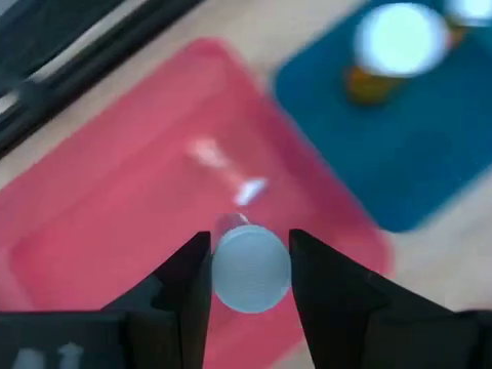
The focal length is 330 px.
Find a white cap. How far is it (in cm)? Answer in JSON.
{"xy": [250, 265], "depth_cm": 10.3}
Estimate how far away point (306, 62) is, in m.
0.251
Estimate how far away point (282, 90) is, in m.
0.273
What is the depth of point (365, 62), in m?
0.205
